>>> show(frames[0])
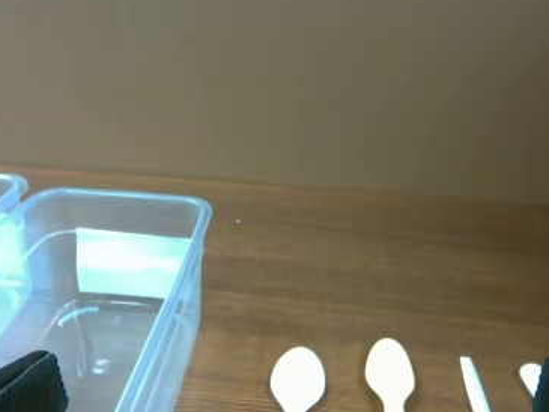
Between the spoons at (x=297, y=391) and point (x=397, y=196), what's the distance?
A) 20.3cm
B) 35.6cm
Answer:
B
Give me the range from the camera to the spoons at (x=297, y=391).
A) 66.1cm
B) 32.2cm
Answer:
B
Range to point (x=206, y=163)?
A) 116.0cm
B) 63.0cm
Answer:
B
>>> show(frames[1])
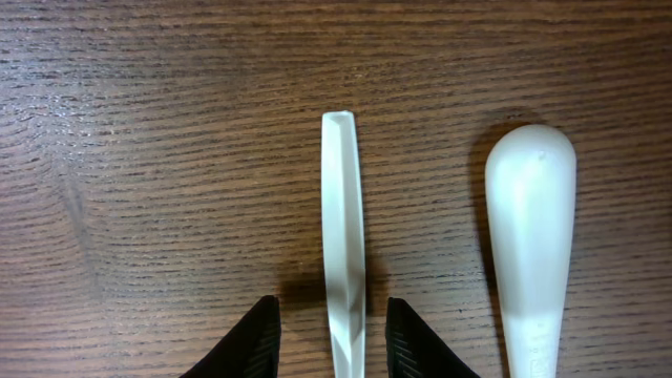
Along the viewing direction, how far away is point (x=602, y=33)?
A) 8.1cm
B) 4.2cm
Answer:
A
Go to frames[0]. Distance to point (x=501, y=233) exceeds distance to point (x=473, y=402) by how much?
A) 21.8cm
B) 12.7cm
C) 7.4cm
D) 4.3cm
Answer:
A
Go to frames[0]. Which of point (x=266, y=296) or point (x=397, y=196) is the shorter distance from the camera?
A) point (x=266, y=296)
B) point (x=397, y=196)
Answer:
A
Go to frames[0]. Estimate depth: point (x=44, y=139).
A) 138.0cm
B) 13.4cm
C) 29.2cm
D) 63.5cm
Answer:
D
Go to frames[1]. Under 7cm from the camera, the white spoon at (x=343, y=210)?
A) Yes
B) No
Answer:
B
